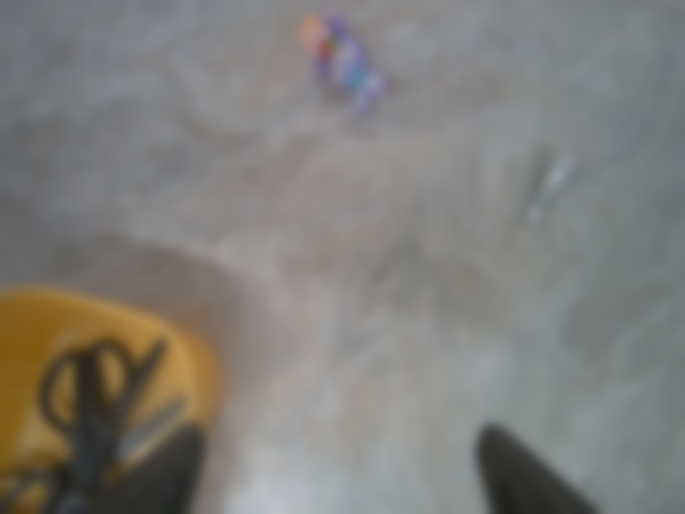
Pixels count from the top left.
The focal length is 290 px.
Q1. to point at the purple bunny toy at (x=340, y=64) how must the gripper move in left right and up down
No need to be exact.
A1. 0 cm to the left and 12 cm up

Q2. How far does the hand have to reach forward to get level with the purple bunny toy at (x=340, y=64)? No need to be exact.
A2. 25 cm

